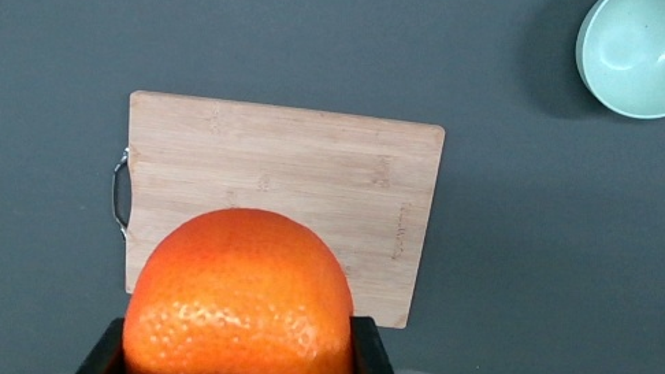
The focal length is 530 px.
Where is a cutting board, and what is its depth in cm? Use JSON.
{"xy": [350, 177], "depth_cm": 56.3}
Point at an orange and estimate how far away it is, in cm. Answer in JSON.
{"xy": [238, 350], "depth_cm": 12.5}
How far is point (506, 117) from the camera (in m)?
0.549
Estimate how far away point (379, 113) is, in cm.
55.6
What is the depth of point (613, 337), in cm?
60.8
